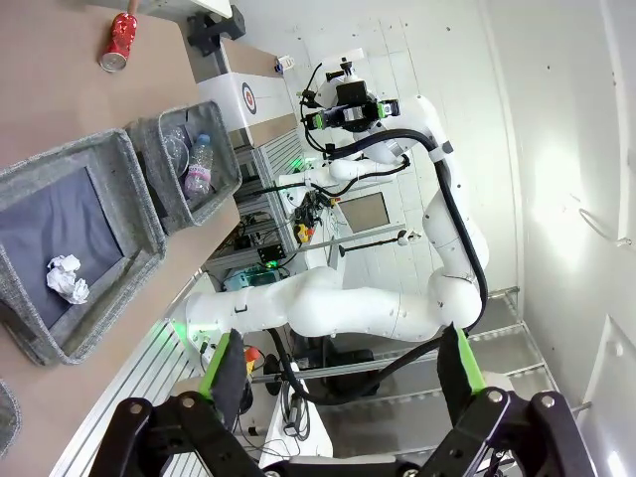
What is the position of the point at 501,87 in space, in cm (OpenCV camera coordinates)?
(168.5, -147.4, 289.7)

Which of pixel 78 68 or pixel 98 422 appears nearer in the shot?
pixel 78 68

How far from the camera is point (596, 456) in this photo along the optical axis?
5.972 ft

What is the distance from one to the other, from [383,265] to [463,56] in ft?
7.475

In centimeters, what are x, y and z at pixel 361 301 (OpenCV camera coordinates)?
(8.6, 12.8, 79.2)

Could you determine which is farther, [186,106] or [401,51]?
[401,51]

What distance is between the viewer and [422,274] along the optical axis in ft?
12.371

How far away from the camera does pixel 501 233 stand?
352.2 centimetres

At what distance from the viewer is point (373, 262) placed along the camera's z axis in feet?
12.432

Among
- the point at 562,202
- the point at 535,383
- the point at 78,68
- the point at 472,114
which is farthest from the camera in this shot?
the point at 472,114

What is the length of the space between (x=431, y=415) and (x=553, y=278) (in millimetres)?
1625

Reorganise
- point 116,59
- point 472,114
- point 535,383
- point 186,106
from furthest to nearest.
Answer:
point 472,114 > point 535,383 > point 186,106 > point 116,59

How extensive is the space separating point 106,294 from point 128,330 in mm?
78

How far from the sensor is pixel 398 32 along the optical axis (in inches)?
111.71

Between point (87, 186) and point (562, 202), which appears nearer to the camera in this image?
point (87, 186)

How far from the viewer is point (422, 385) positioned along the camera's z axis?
321.2 centimetres

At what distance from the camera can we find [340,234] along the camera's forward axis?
3.067 meters

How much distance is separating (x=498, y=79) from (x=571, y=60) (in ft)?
4.159

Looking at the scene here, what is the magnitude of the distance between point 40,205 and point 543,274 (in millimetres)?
3583

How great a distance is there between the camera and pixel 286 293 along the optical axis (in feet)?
2.784

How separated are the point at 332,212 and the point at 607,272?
2.127 m

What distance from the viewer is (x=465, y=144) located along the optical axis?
3.196m

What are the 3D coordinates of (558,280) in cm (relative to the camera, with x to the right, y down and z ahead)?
(200.2, 31.0, 259.5)
